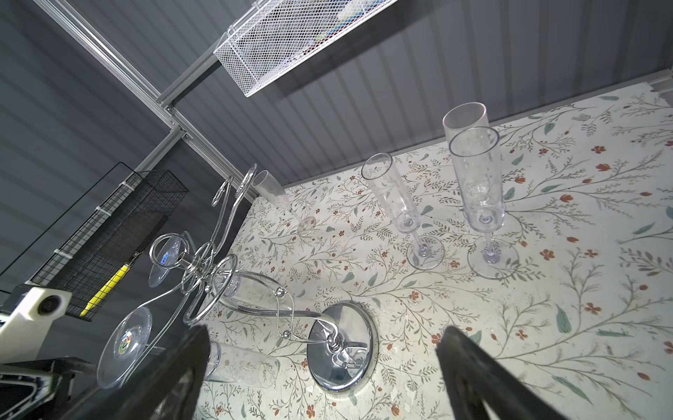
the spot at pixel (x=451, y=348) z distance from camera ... 0.086 metres
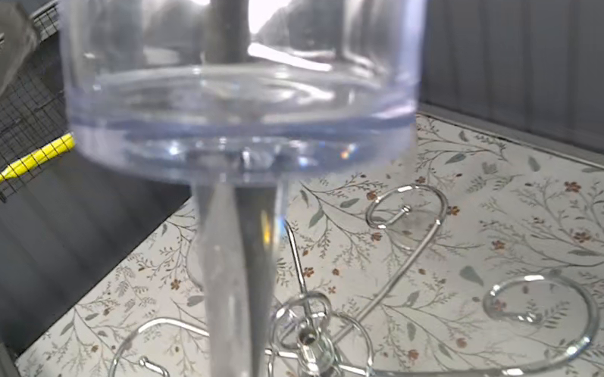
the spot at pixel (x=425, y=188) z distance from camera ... 0.776 metres
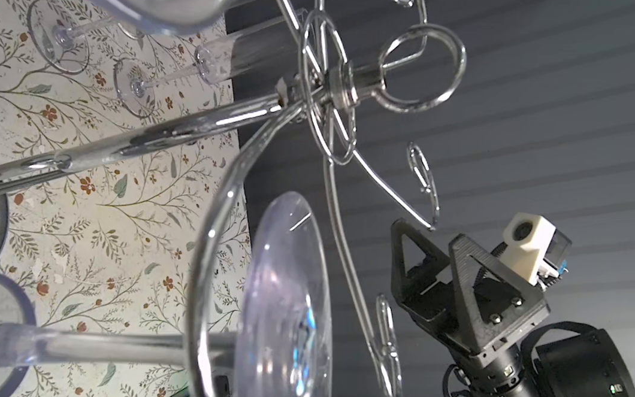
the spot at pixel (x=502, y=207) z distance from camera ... 0.716 metres
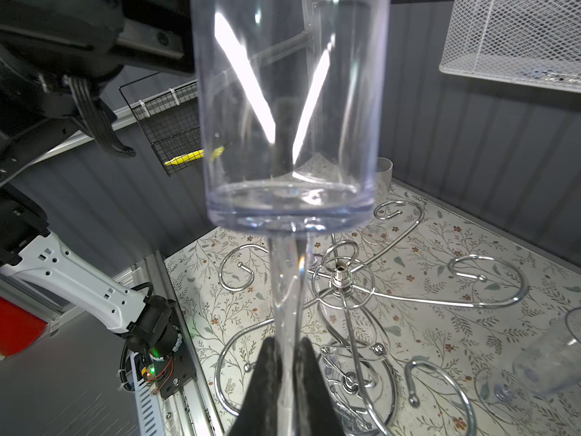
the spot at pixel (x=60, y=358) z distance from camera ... 0.582 metres
